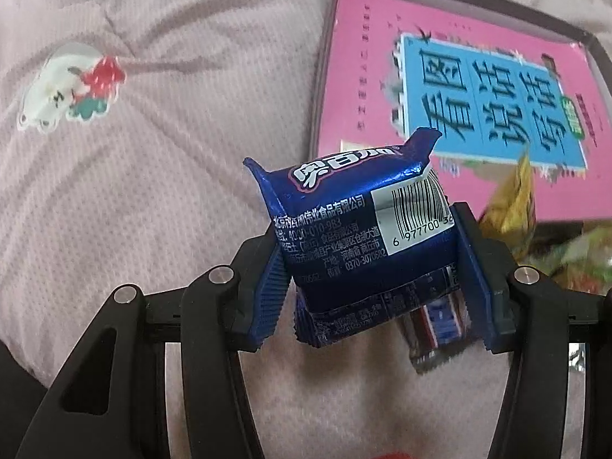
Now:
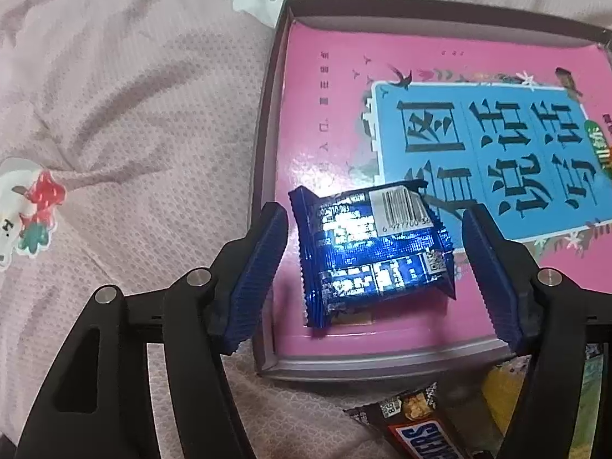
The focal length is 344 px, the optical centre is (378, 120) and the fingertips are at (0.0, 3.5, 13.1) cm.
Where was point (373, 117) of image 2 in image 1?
[400, 56]
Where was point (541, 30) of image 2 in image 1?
[534, 23]
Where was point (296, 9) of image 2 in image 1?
out of view
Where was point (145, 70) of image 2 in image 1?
out of view
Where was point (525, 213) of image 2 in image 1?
[508, 142]
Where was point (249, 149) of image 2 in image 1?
[307, 59]
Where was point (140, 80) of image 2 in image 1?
out of view
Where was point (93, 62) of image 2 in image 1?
out of view
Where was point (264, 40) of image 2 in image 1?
out of view
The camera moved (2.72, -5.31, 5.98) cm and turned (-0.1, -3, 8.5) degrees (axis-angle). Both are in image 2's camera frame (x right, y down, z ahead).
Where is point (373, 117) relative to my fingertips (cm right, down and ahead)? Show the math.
Same point in image 1: (400, 56)
Lens distortion: small
Corrected for the turn = (400, 56) rotated by (0.1, 3, -8.5) degrees = (408, 51)
Shift in y = 51 - 117 = -66 px
Pixels from centre = 51 - 120 = -69 px
Depth = (focal length * move down - pixels from centre * move ahead) / shift = (344 * (-5.31) - (-69) * 5.98) / (-66) = (-1826.64 - (-412.62)) / (-66) = -1414.02 / (-66) = 21.4 cm
Right of the camera = (x - centre x) * depth / focal length = (373 - 378) * 21.4 / 344 = -0.3 cm
Down from the camera = (y - centre y) * depth / focal length = (117 - 120) * 21.4 / 344 = -0.2 cm
Offset = (right, down, depth) - fingertips = (-0.3, -0.2, 21.4) - (0.0, 3.5, 13.1) = (-0.3, -3.7, 8.3) cm
Between the fingers? no
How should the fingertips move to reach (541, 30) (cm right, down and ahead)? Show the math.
Same point in image 1: (534, 23)
Lens distortion: too large to triangulate
Depth ~ 26.7 cm
Right of the camera ~ 14.2 cm
Down from the camera ~ -7.8 cm
Offset = (right, down, depth) - fingertips = (14.2, -7.8, 26.7) - (0.0, 3.5, 13.1) = (14.2, -11.3, 13.6) cm
Between the fingers? no
